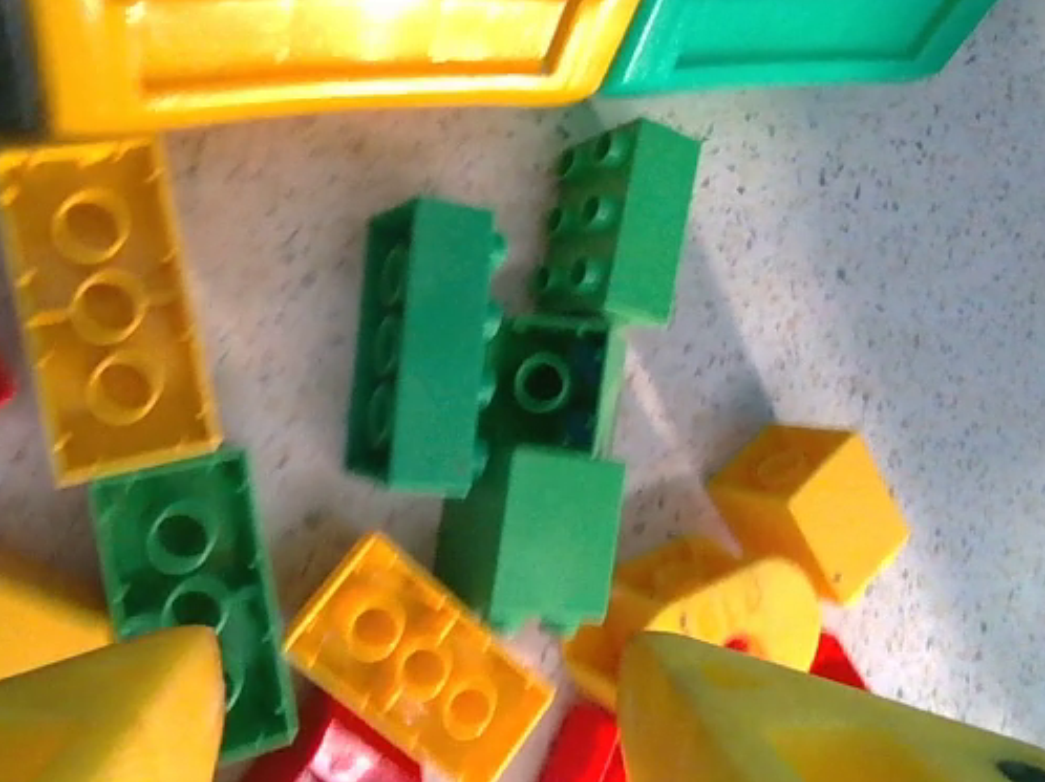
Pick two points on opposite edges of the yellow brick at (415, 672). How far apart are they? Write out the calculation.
Real span ≈ 3.3 cm
Endpoints: (373, 729), (465, 609)
Span in pixels = √((465 − 373)² + (729 − 609)²) = 151 px
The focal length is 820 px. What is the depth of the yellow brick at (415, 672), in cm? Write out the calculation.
Distance from the camera = focal length × real span / span in pixels = 820 × 3.3 / 151 = 17.9 cm
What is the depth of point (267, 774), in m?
0.18
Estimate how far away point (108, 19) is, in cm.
13.5
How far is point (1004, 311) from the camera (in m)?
0.30
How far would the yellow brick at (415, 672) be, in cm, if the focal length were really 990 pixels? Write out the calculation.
Distance from the camera = focal length × real span / span in pixels = 990 × 3.3 / 151 = 21.6 cm
